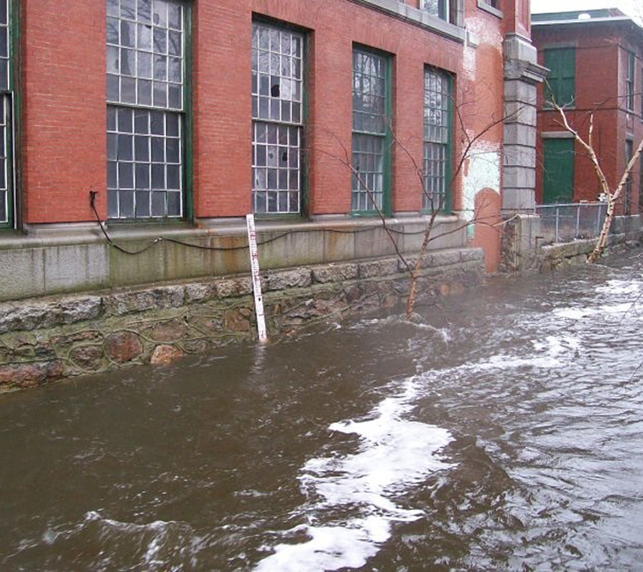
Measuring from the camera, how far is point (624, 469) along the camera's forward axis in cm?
708

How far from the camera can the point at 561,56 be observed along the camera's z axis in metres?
32.4

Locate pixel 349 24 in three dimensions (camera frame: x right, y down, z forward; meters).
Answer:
(0.48, -4.41, 14.65)

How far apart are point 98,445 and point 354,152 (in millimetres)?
8946

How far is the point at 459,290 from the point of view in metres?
18.0

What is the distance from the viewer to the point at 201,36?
11500 mm

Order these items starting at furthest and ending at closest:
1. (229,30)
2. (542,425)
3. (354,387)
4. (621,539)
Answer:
(229,30) → (354,387) → (542,425) → (621,539)

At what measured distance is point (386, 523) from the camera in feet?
19.5

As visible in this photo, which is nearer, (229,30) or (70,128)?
(70,128)

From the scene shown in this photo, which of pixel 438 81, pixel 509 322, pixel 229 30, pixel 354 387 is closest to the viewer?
pixel 354 387

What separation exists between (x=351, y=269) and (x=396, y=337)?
2040mm

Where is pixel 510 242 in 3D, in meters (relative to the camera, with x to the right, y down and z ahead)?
(4.48, -1.02, 20.56)

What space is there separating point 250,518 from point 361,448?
1770 mm

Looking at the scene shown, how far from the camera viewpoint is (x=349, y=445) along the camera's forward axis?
25.1 ft

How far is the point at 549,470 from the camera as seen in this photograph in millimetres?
7016

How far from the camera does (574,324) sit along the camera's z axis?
14164 mm

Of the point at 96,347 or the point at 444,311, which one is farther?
the point at 444,311

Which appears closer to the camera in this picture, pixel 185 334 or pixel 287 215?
pixel 185 334

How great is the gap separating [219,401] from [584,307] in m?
9.27

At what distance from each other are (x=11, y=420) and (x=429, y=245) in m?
10.5

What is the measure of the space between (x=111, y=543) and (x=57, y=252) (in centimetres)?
476

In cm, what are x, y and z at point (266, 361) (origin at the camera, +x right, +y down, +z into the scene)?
(-70, 96, 1101)

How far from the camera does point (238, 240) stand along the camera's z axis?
479 inches
